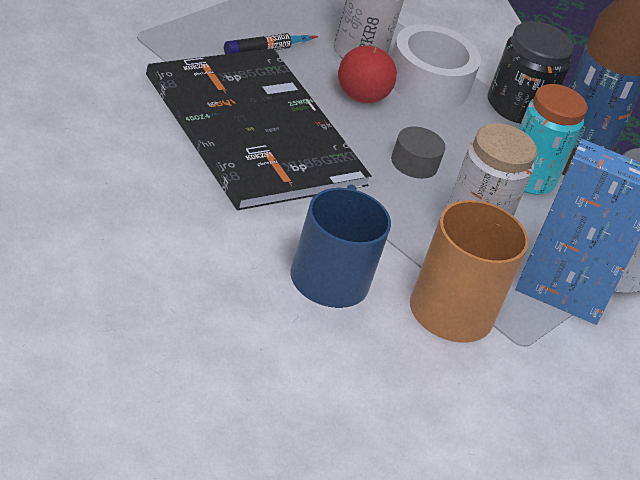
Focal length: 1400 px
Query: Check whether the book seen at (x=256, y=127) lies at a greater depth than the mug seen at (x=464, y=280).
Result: yes
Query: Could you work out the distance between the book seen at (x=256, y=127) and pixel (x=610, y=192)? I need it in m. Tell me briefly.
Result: Approximately 0.40 m.
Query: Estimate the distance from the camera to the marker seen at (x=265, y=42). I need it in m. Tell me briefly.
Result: Around 1.65 m.
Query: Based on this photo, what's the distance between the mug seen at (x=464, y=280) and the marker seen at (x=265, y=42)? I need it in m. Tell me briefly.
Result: My estimate is 0.47 m.
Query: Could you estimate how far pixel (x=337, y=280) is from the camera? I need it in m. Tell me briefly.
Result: Somewhere near 1.35 m.
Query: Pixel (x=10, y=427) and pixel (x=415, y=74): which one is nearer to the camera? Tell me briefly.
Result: Pixel (x=10, y=427) is in front.
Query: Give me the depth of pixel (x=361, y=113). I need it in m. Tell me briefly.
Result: About 1.62 m from the camera.
